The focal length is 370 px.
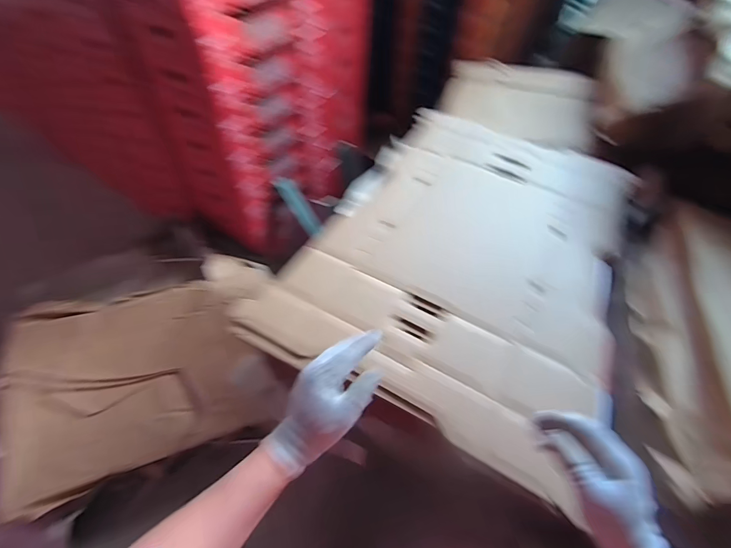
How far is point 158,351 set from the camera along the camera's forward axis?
113.3 cm

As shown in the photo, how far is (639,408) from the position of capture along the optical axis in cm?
49.0

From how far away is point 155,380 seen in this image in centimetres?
109.5

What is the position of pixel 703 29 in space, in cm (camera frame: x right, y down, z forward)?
(76.2, -55.1, 82.1)

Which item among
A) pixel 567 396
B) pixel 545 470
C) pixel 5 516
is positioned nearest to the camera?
pixel 545 470

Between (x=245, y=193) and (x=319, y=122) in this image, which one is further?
(x=319, y=122)

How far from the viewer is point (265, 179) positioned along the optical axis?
1190mm

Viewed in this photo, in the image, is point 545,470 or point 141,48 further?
point 141,48

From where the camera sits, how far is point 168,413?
1.072 metres

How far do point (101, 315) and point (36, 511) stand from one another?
1.688 feet

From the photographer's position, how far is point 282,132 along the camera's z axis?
1.168m

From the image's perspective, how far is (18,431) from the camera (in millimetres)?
969

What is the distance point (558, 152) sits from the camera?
86.7 centimetres

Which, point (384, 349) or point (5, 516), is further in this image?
point (5, 516)

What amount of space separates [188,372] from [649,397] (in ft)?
3.646

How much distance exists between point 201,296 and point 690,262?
1239 mm

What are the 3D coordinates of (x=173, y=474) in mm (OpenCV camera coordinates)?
(-548, 573, 1041)

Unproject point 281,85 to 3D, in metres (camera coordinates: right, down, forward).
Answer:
(-0.246, -0.551, 1.077)

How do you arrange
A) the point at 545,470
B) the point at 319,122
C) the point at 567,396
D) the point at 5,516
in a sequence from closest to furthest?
the point at 545,470 < the point at 567,396 < the point at 5,516 < the point at 319,122

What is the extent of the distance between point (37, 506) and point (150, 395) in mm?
333

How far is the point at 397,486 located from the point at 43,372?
1036mm

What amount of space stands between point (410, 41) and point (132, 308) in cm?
155.6

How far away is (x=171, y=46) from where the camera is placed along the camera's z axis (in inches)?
37.43
